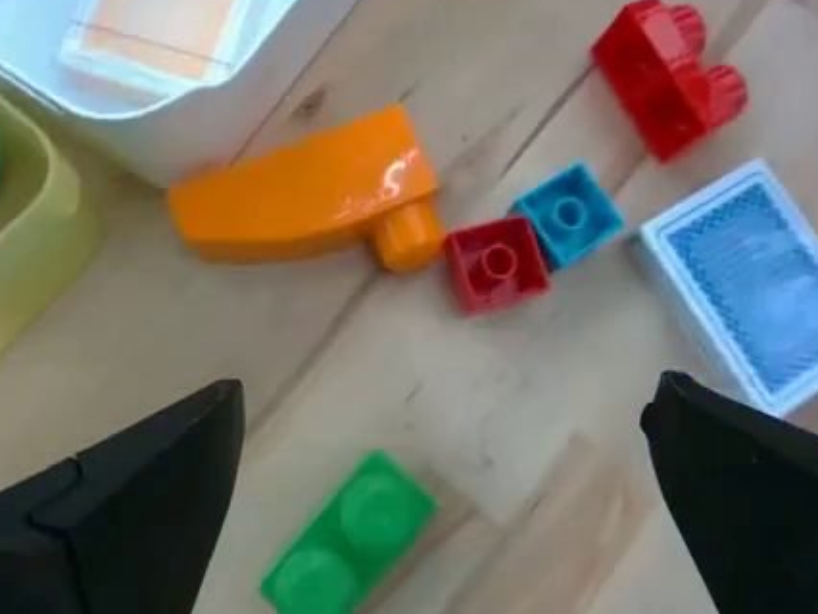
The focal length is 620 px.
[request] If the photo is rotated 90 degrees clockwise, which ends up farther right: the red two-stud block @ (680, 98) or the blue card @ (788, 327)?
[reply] The red two-stud block.
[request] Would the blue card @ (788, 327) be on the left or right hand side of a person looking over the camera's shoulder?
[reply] Right.
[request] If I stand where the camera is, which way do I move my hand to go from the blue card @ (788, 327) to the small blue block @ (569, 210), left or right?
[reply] Left.
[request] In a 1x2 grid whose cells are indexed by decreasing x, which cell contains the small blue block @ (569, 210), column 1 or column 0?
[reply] Column 0.
